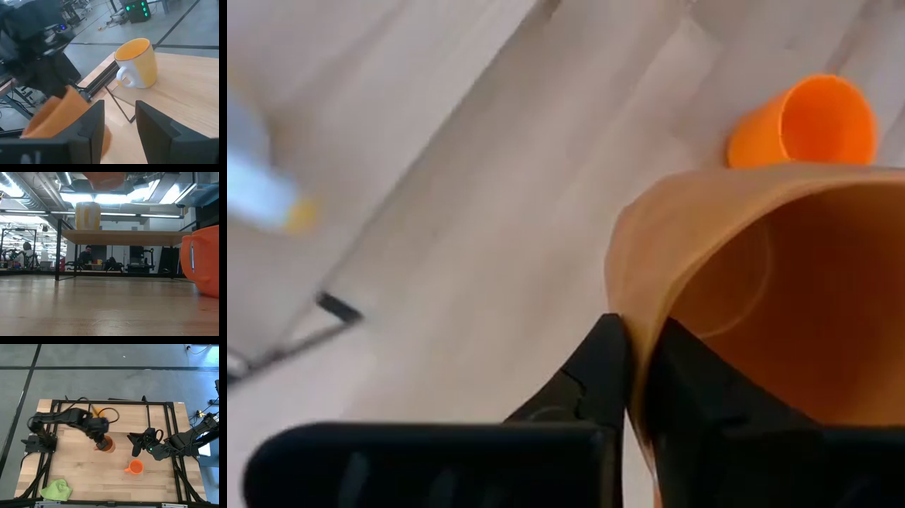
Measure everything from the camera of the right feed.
<question>depth of the brown mug near column 813, row 295</question>
<answer>Approximately 145 millimetres.</answer>
<question>Checking: how far is the surface at column 322, row 210 from my camera right now?</question>
<answer>Approximately 223 millimetres.</answer>
<question>How much distance lies between the brown mug near column 813, row 295 and the surface at column 592, row 402, point to point?</question>
<answer>Approximately 113 millimetres.</answer>
<question>For this image, determine the depth of the surface at column 288, row 181.</question>
<answer>Approximately 219 millimetres.</answer>
<question>Depth of the surface at column 251, row 343 from the viewer?</question>
<answer>Approximately 216 millimetres.</answer>
<question>How far away from the viewer does the surface at column 465, row 239 sit?</question>
<answer>Approximately 380 millimetres.</answer>
<question>How much greater is the camera distance to the surface at column 699, row 53 than to the surface at column 592, row 402?</question>
<answer>Approximately 358 millimetres.</answer>
<question>Along the viewing direction, how far away is the surface at column 645, row 432?</question>
<answer>Approximately 91 millimetres.</answer>
